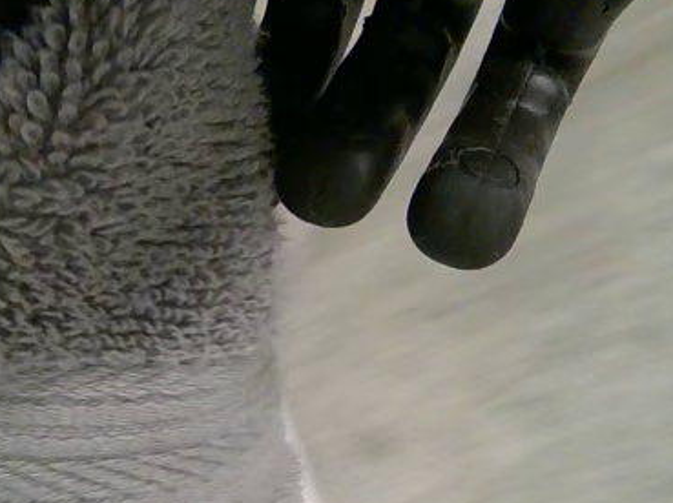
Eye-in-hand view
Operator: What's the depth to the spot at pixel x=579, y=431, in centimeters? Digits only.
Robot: 54.3
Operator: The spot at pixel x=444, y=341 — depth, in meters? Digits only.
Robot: 0.582
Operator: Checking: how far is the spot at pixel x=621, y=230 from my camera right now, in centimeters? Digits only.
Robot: 55.1
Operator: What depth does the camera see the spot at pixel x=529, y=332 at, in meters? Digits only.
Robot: 0.562
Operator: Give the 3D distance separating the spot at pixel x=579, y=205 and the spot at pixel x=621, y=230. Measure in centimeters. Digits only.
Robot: 3.4
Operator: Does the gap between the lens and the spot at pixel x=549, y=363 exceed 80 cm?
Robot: No.
